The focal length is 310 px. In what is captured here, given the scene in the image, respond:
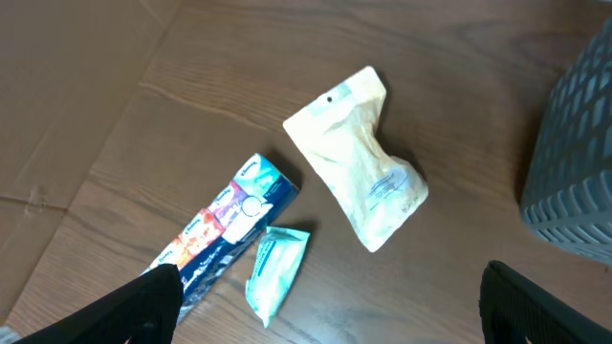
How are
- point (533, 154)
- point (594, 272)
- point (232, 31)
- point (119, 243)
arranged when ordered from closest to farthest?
point (594, 272), point (533, 154), point (119, 243), point (232, 31)

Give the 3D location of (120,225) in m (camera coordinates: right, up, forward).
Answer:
(-0.310, -0.089, 0.511)

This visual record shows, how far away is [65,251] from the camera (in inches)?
20.40

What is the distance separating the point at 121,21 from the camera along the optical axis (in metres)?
0.522

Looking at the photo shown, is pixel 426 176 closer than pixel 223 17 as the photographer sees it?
Yes

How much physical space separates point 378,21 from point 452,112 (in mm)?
204

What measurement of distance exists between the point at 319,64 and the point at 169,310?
49.0 centimetres

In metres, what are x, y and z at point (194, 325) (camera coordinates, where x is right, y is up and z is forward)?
(-0.163, -0.220, 0.442)

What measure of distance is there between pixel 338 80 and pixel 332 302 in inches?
13.26

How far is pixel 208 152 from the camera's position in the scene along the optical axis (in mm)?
516

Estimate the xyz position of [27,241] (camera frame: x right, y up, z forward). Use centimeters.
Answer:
(-45.5, -11.2, 49.8)

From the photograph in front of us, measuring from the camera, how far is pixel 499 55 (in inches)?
18.33

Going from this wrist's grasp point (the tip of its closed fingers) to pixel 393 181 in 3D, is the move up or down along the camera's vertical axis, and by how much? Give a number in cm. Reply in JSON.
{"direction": "up", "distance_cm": 2.3}

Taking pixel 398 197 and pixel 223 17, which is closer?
pixel 398 197

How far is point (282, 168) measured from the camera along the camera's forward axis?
1.582 ft

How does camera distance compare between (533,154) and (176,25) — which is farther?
(176,25)

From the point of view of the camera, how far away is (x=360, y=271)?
0.419 metres

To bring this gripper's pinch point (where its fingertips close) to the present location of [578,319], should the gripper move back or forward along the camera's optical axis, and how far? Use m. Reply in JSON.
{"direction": "back", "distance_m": 0.033}

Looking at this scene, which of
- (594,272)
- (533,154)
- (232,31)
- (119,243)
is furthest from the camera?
(232,31)

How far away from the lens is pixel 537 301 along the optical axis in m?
0.070

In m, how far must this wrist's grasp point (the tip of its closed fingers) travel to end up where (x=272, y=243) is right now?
0.320

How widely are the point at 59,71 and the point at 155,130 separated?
0.156 meters

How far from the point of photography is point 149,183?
1.711 feet

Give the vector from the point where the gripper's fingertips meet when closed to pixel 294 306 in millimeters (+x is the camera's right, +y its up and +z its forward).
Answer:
(-19, -149, 327)

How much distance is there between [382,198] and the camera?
0.394m

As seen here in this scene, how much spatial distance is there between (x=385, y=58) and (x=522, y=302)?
0.484m

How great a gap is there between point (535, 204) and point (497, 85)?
0.205 metres
